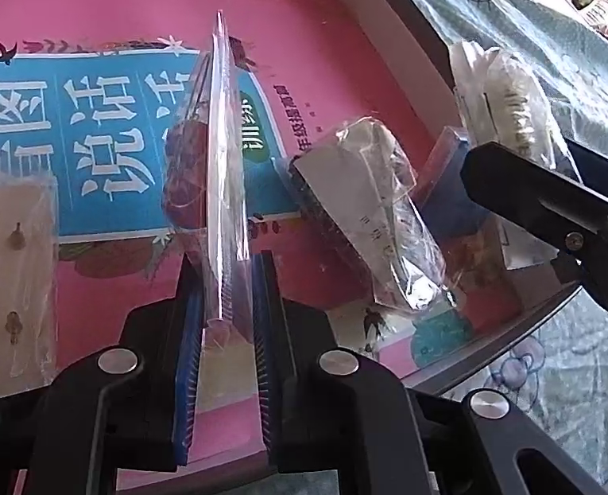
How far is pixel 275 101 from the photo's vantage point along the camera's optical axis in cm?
20.1

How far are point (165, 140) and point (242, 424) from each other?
0.100 meters

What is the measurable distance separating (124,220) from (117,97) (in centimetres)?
5.2

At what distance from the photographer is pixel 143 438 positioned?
0.070 metres

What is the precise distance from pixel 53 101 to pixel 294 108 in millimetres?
100

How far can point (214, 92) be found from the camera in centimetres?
11.3

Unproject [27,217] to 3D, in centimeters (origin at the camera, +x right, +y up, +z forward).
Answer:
(-7.5, 0.6, 12.0)

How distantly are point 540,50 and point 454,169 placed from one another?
0.294m

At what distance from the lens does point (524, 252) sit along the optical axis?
141 mm

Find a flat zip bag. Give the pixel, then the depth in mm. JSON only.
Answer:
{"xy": [218, 153], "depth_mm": 108}

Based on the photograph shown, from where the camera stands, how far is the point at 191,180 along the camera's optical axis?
115 mm

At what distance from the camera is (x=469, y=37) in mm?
334

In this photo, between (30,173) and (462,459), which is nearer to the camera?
(462,459)

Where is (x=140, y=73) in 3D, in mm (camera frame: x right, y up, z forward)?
(-64, 67, 175)

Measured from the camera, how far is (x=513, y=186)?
127 millimetres

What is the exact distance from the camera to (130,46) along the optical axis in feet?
0.593

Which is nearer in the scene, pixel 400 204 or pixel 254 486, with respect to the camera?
pixel 254 486

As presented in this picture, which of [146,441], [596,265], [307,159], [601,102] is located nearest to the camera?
[146,441]
